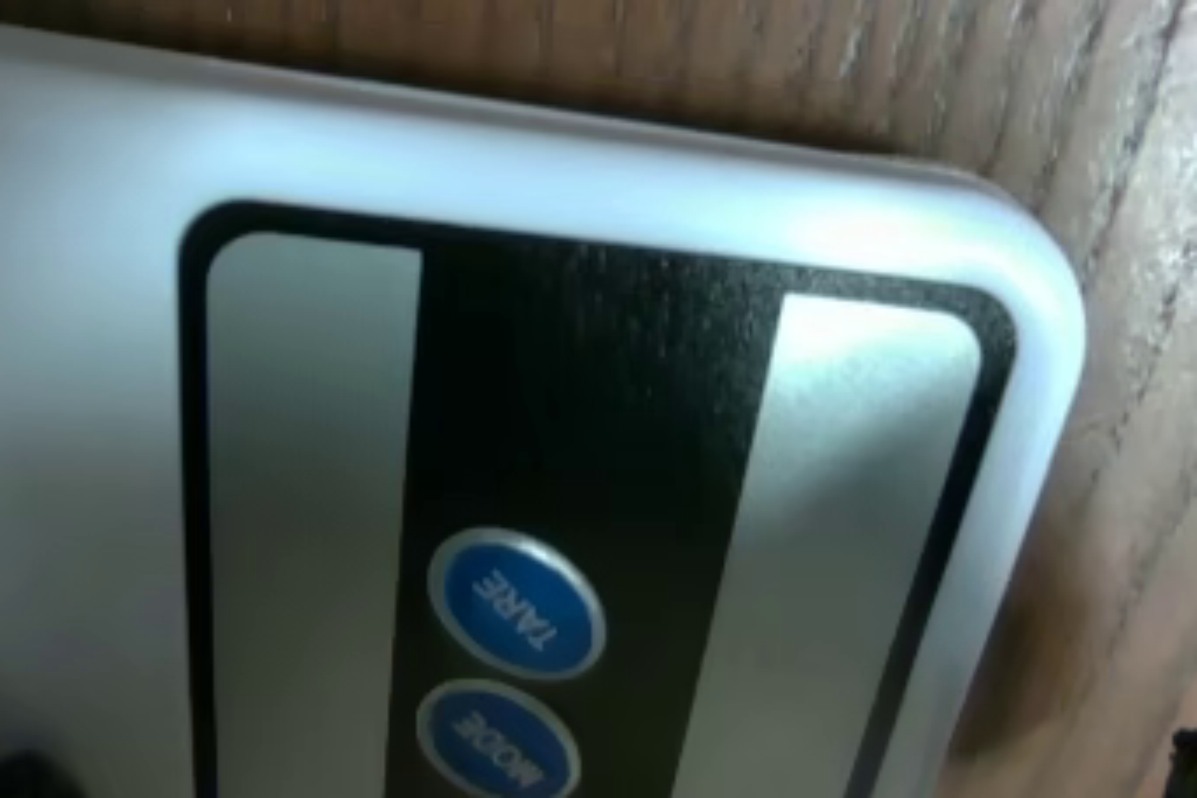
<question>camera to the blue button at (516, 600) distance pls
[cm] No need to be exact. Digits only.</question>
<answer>8</answer>
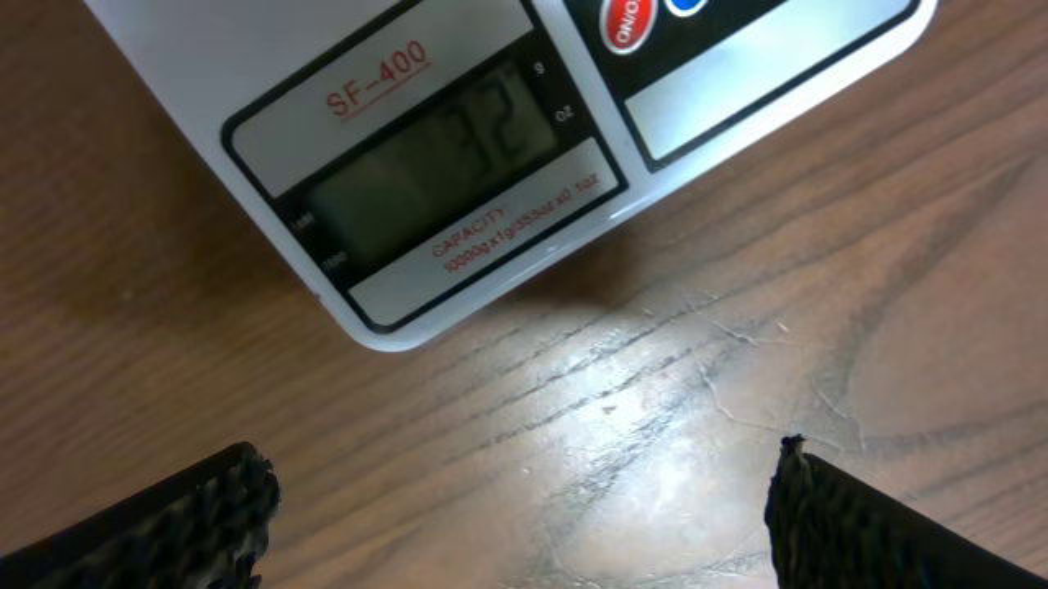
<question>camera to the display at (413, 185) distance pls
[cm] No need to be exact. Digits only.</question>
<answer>11</answer>
